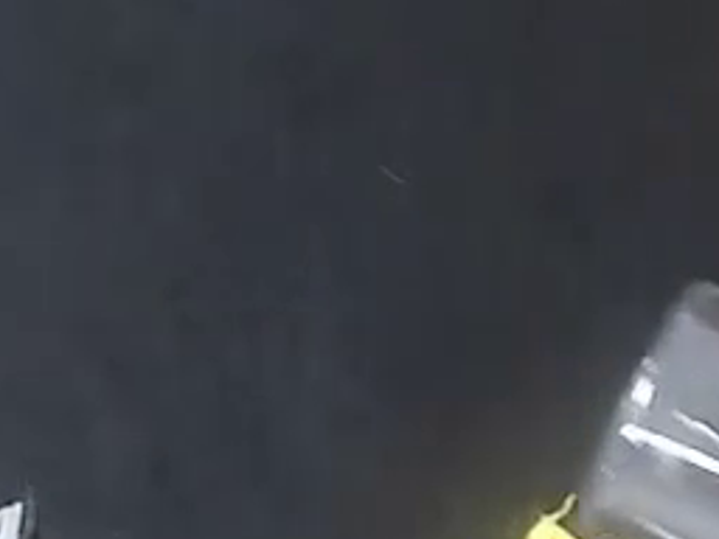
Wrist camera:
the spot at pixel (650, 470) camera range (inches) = 7.2
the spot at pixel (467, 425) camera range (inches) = 8.4
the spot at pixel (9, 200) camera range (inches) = 9.5
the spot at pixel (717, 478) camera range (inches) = 7.1
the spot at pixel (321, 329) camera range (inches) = 8.8
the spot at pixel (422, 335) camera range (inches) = 8.6
